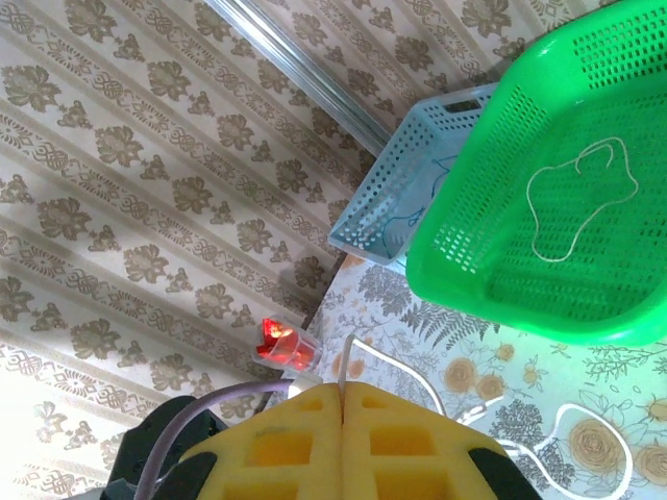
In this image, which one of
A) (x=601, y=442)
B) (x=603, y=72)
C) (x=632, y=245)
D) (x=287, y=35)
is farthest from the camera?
(x=287, y=35)

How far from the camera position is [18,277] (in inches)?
23.28

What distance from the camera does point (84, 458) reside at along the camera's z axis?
640mm

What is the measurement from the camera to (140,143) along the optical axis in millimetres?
666

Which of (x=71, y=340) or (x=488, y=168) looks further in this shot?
(x=71, y=340)

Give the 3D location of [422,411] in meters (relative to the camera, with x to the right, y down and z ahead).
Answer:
(0.016, 0.030, 0.075)

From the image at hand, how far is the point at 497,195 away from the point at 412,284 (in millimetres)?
173

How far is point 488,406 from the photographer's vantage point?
0.402m

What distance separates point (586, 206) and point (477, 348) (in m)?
0.192

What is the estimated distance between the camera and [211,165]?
2.378 ft

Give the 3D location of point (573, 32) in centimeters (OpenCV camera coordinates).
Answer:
(27.6, -25.2, 46.8)

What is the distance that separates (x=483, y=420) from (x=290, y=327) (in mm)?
346

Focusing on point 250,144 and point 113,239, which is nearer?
point 113,239

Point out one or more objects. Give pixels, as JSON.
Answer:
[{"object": "whitish cable", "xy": [345, 360]}]

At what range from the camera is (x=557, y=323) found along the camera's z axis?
11.63 inches

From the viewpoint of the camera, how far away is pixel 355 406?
0.078 metres

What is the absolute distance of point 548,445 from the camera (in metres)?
0.342
